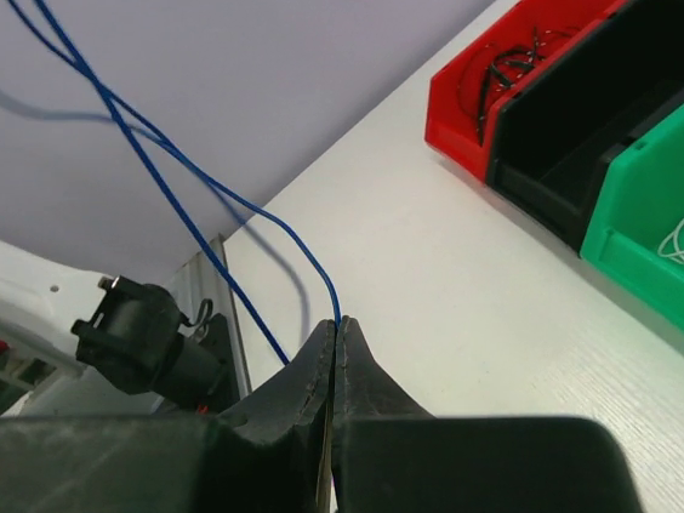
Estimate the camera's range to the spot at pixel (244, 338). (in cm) 52.4 cm
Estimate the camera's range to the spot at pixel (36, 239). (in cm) 68.9 cm
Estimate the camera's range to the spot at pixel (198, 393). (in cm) 47.7 cm
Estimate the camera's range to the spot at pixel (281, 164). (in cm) 72.7 cm
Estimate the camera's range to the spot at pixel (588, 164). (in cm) 37.6 cm
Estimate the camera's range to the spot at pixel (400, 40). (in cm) 67.6 cm
